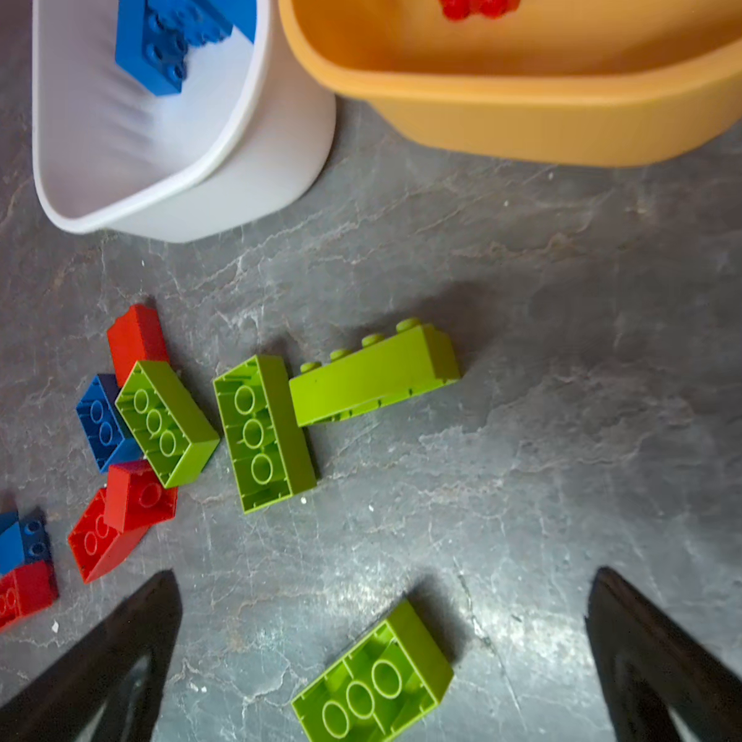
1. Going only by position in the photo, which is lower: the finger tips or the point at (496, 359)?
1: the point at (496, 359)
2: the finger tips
2
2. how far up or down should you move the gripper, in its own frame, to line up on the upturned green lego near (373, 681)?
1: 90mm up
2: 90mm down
2
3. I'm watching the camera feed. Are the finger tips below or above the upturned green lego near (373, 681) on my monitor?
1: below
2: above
2
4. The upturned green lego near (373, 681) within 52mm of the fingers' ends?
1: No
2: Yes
1
